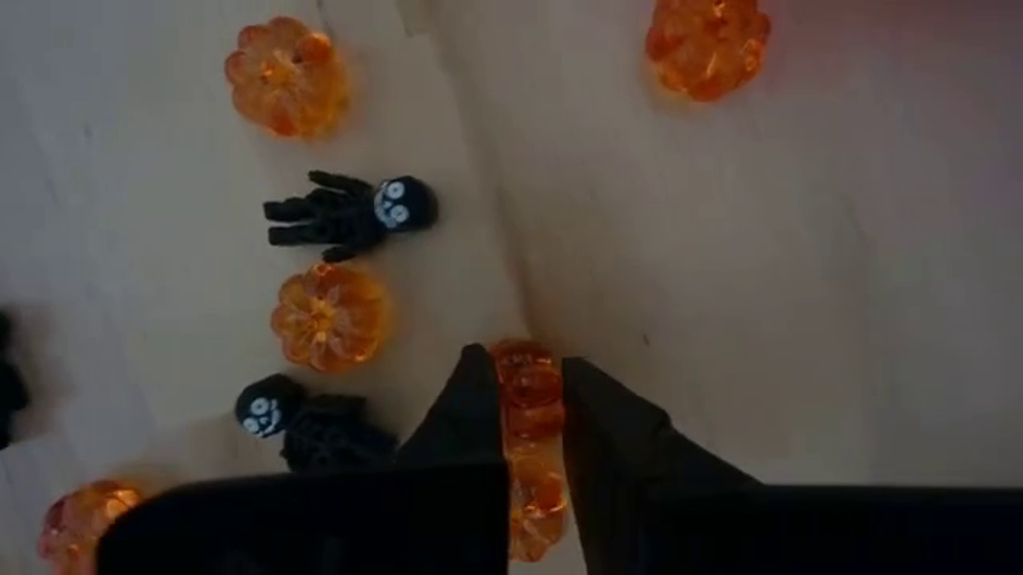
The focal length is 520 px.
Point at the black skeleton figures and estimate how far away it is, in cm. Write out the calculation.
Location: (350, 214)
Edge pixels: (265, 213), (434, 222)
Apparent size = sqrt((434 - 265)**2 + (222 - 213)**2) = 169 px
Actual size ~ 3.5 cm
Depth = focal length * actual size / apparent size = 520 * 3.5 / 169 = 10.8 cm
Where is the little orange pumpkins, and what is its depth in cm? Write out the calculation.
Location: (330, 317)
Edge pixels: (270, 318), (390, 318)
Apparent size = 390 - 270 = 120 px
Actual size ~ 2.6 cm
Depth = focal length * actual size / apparent size = 520 * 2.6 / 120 = 11.3 cm
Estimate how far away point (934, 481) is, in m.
0.115
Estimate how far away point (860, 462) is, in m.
0.115
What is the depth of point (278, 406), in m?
0.109
